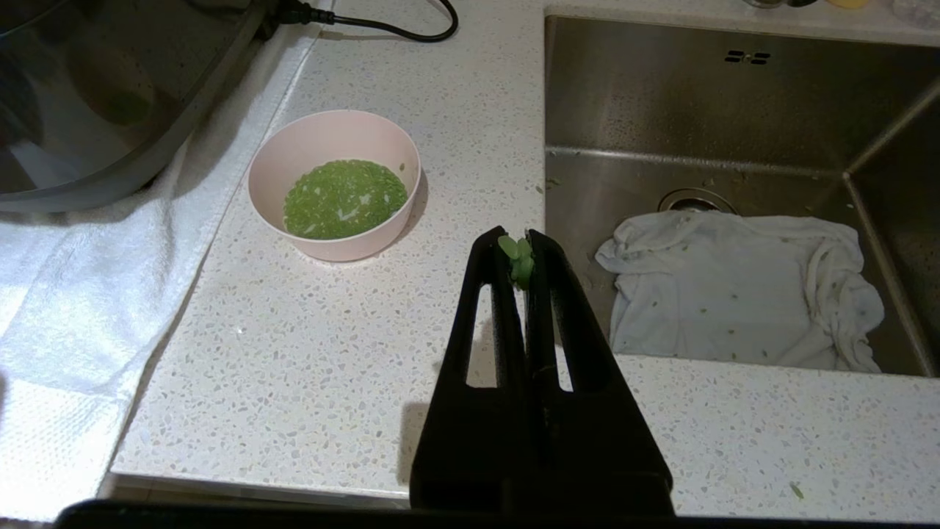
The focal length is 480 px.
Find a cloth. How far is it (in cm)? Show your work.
Pixel: (742, 286)
Edges: (611, 274), (879, 294)
Size in the image = sqrt((879 - 611)^2 + (294 - 274)^2) = 269 px
Physical size: about 30.2 cm
Depth = focal length * physical size / size in the image = 480 * 30.2 / 269 = 53.9 cm
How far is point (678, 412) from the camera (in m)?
0.298
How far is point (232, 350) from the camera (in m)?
0.306
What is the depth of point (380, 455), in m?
0.278
